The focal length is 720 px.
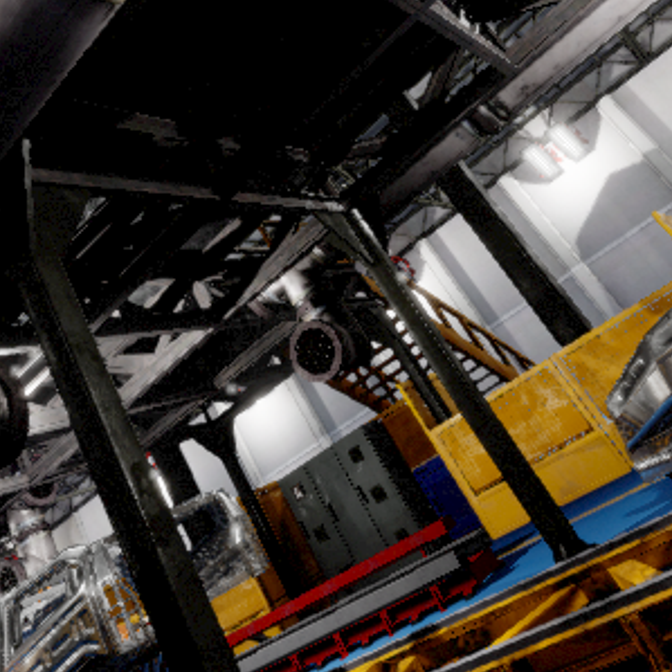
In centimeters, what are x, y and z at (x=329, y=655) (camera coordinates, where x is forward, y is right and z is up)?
(833, -16, -317)

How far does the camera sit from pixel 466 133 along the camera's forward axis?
657 cm

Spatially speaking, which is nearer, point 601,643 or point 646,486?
point 601,643

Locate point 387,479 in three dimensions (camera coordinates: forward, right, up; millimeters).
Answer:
(12622, 724, -2175)

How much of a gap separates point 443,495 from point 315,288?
199 inches

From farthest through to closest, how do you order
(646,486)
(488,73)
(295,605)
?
(295,605) > (646,486) > (488,73)

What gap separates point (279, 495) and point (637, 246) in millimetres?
15876

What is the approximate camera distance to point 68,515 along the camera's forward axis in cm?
3935

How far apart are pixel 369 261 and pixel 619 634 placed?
12.3 feet

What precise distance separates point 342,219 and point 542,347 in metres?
20.6

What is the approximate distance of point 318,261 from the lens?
24.6 ft

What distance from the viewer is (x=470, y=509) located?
37.0 feet

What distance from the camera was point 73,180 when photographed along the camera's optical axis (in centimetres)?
412

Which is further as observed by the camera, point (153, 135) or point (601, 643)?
point (153, 135)

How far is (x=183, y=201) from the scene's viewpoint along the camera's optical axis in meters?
4.97

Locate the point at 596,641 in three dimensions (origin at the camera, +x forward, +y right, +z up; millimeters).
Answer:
(3802, 1121, -1304)

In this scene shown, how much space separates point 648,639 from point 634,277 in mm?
22835

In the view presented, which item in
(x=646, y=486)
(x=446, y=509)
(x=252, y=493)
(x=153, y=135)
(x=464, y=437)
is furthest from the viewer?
(x=252, y=493)

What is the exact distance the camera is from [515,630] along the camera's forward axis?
4.59 meters

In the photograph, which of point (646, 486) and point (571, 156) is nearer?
point (646, 486)

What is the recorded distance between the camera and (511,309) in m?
26.6

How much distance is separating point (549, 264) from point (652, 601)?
23.3 meters

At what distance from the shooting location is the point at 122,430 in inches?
131
